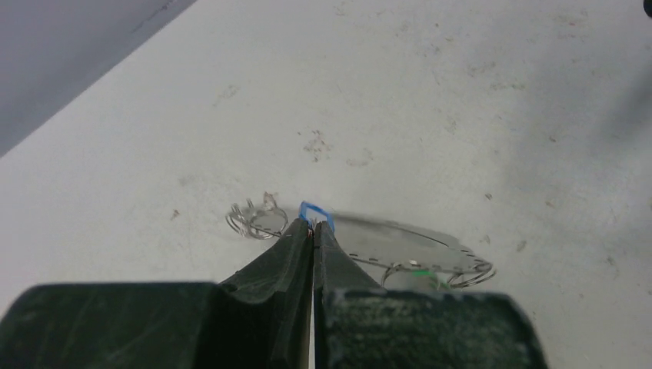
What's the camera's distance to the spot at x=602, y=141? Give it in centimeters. Approximately 26.6 cm
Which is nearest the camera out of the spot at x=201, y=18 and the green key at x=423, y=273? The green key at x=423, y=273
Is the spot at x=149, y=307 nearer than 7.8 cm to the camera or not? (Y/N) Y
